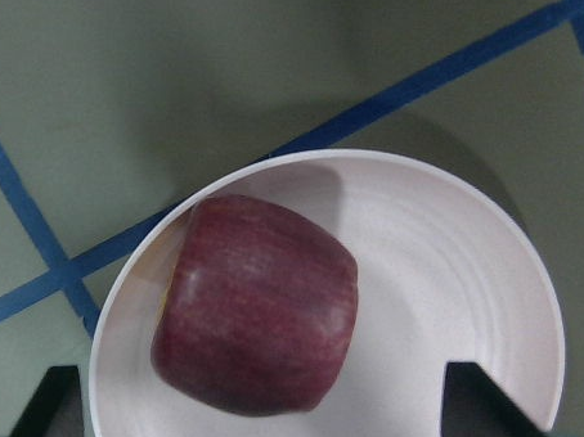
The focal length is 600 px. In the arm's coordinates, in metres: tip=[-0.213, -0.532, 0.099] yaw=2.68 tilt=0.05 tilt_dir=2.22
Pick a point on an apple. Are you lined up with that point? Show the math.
Apple: pixel (255, 307)
Where the gripper would land: (252, 336)
Offset right in the picture ≈ 0.000 m
Offset up in the picture ≈ 0.008 m
Picture right, in the arm's axes = (cos(yaw), sin(yaw)) = (cos(2.68), sin(2.68)) = (-0.895, 0.445)
Picture up, in the arm's axes = (-sin(yaw), cos(yaw)) = (-0.445, -0.895)
Move = offset right × picture right + offset up × picture up = 0.000 × (-0.895, 0.445) + 0.008 × (-0.445, -0.895) = (-0.004, -0.007) m
New position = tip + move = (-0.213, -0.532) + (-0.004, -0.007) = (-0.217, -0.539) m
Length of the move = √((-0.004)² + (-0.007)²) = 0.008 m
Lined up (within 0.02 m)? 0.008 < 0.02, so yes
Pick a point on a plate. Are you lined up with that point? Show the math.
Plate: pixel (438, 312)
Where the gripper would land: (252, 336)
Offset right in the picture ≈ 0.087 m
Offset up in the picture ≈ -0.023 m (measured parallel to the ground, though from here the point appears above the landing spot)
Picture right, in the arm's axes = (cos(yaw), sin(yaw)) = (cos(2.68), sin(2.68)) = (-0.895, 0.445)
Picture up, in the arm's axes = (-sin(yaw), cos(yaw)) = (-0.445, -0.895)
Move = offset right × picture right + offset up × picture up = 0.087 × (-0.895, 0.445) + (-0.023) × (-0.445, -0.895) = (-0.068, 0.059) m
New position = tip + move = (-0.213, -0.532) + (-0.068, 0.059) = (-0.281, -0.473) m
Length of the move = √((-0.068)² + 0.059²) = 0.090 m
Lined up (within 0.02 m)? 0.090 ≥ 0.02, so no
